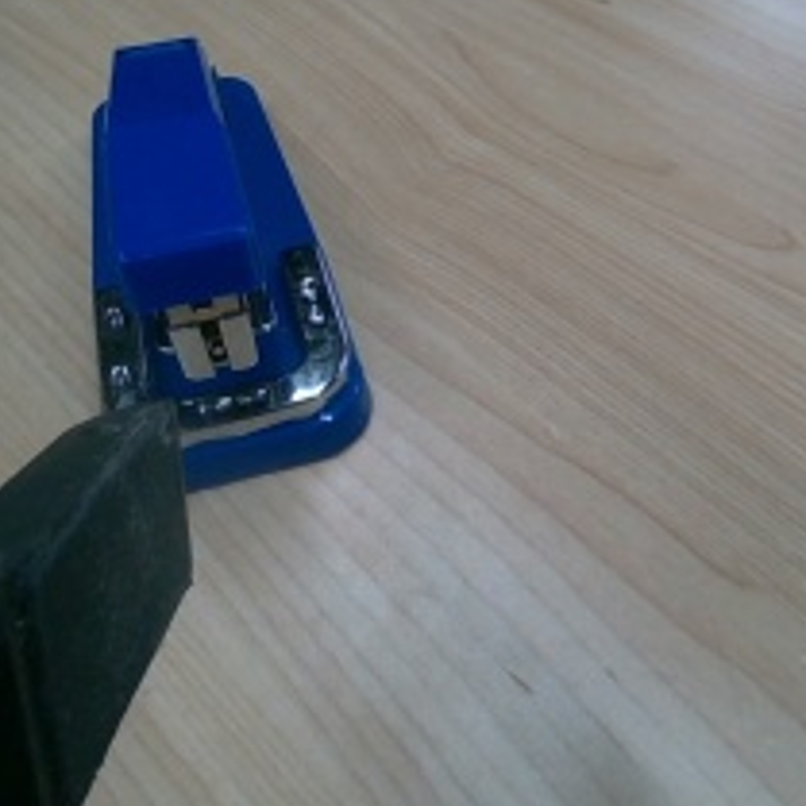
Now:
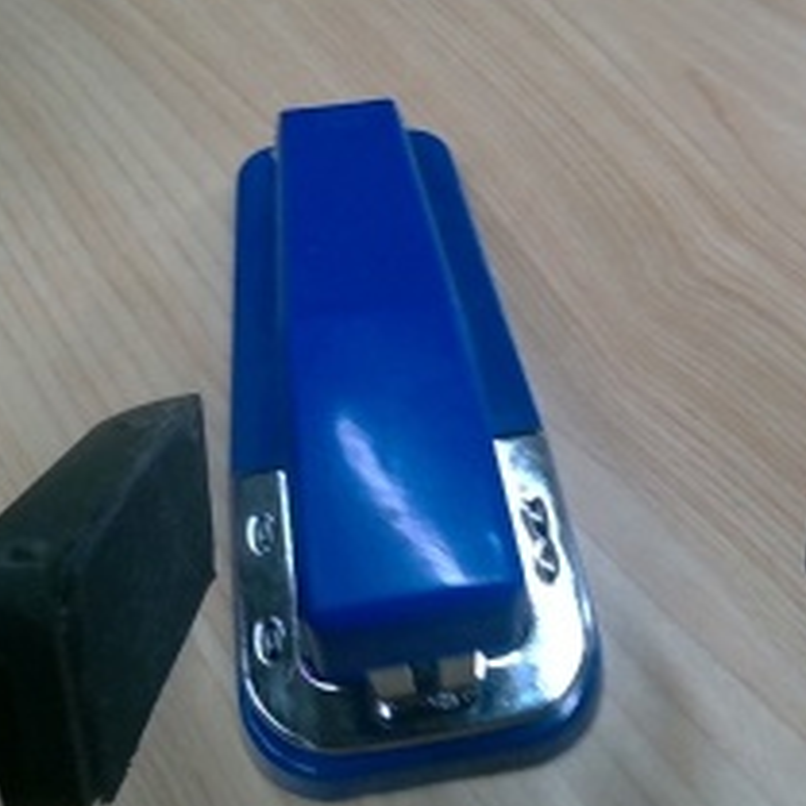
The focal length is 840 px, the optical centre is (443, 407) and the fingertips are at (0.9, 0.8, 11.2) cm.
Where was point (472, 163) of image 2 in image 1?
[275, 102]
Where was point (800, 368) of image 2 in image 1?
[518, 211]
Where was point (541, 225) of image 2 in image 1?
[330, 139]
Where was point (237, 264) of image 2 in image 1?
[94, 179]
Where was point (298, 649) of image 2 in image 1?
[143, 378]
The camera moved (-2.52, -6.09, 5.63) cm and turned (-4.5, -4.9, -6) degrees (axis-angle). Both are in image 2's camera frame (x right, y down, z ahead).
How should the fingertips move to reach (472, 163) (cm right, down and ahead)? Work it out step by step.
In image 1: (275, 102)
Lens distortion: small
With the camera's turn undone = (275, 102) rotated by (4.5, 4.9, 6) degrees = (381, 17)
Parallax in y = 17 - 163 = -146 px
Pixels from centre = 17 - 407 = -390 px
Depth = (focal length · move down - pixels from centre · move ahead) / parallax = (840 · (-6.09) - (-390) · 5.63) / (-146) = (-5115.6 - (-2195.7)) / (-146) = -2919.9 / (-146) = 20.0 cm
Right of the camera = (x - centre x) · depth / focal length = (472 - 443) · 20.0 / 840 = 0.7 cm
Down from the camera = (y - centre y) · depth / focal length = (163 - 407) · 20.0 / 840 = -5.8 cm
From the fingertips = (right, down, depth) - fingertips = (0.7, -5.8, 20.0) - (0.9, 0.8, 11.2) = (-0.2, -6.6, 8.8) cm
Would closing now pinch that exact spot? no
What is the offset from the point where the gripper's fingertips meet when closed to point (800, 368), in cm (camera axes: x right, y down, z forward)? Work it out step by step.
In image 1: (518, 211)
Lens distortion: small
With the camera's turn undone = (518, 211) rotated by (4.5, 4.9, 6) degrees = (618, 150)
Parallax in y = 150 - 368 = -218 px
Pixels from centre = 150 - 407 = -257 px
Depth = (focal length · move down - pixels from centre · move ahead) / parallax = (840 · (-6.09) - (-257) · 5.63) / (-218) = (-5115.6 - (-1446.91)) / (-218) = -3668.69 / (-218) = 16.8 cm
Right of the camera = (x - centre x) · depth / focal length = (800 - 443) · 16.8 / 840 = 7.1 cm
Down from the camera = (y - centre y) · depth / focal length = (368 - 407) · 16.8 / 840 = -0.8 cm
From the fingertips = (right, down, depth) - fingertips = (7.1, -0.8, 16.8) - (0.9, 0.8, 11.2) = (6.2, -1.6, 5.6) cm
Would closing now pinch that exact spot? no
